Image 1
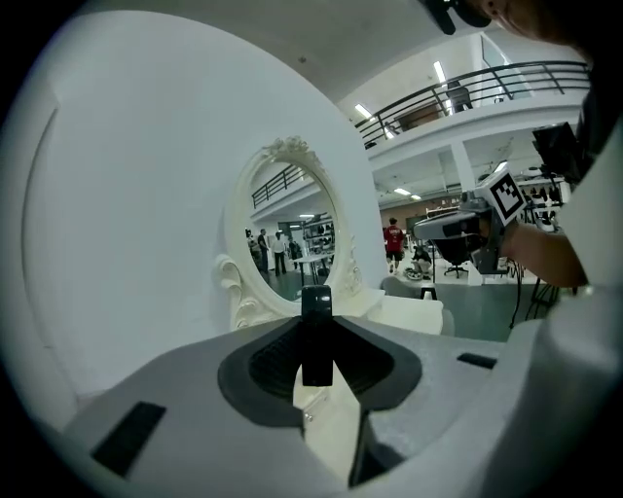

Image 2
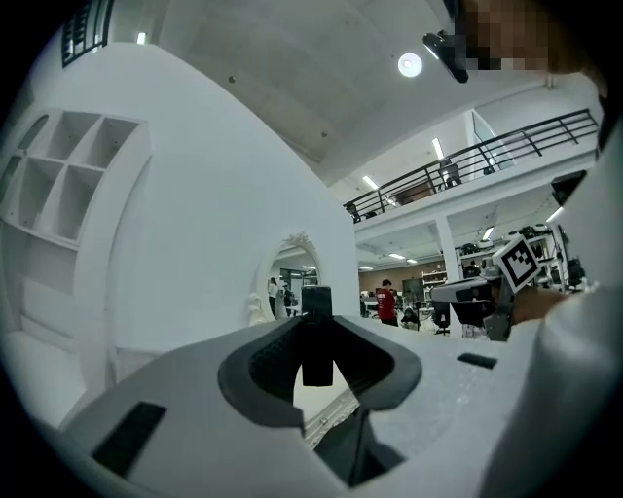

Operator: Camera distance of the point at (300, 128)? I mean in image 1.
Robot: The point at (300, 128) sits 60.4 centimeters from the camera.
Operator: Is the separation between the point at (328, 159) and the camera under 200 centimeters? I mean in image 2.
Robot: no
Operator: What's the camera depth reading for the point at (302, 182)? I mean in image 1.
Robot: The z-distance from the camera to the point at (302, 182) is 59.0 centimeters.
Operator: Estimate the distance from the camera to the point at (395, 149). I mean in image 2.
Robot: Along the camera's viewing axis, the point at (395, 149) is 352.2 centimeters out.
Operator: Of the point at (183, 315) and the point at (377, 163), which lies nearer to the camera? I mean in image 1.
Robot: When the point at (183, 315) and the point at (377, 163) are compared by distance to the camera, the closer is the point at (183, 315).
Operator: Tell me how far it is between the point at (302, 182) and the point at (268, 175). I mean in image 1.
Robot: The distance of the point at (302, 182) from the point at (268, 175) is about 16.3 centimeters.
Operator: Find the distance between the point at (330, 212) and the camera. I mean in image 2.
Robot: The estimated depth of the point at (330, 212) from the camera is 143.9 centimeters.
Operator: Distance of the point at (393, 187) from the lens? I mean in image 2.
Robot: The point at (393, 187) has a depth from the camera of 329.6 centimeters.
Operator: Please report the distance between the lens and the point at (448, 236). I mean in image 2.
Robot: As far as I can tell, the point at (448, 236) is 209.4 centimeters from the camera.
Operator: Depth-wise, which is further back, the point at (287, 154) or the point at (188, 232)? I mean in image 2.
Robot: Of the point at (287, 154) and the point at (188, 232), the more distant from the viewpoint is the point at (287, 154).
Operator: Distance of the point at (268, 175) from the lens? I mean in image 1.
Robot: The point at (268, 175) is at a depth of 47.3 centimeters.
